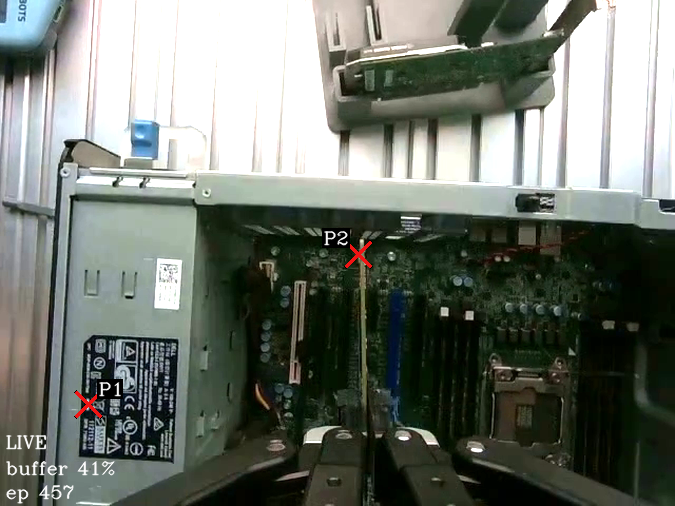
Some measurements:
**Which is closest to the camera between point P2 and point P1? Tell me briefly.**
Point P1 sits closer.

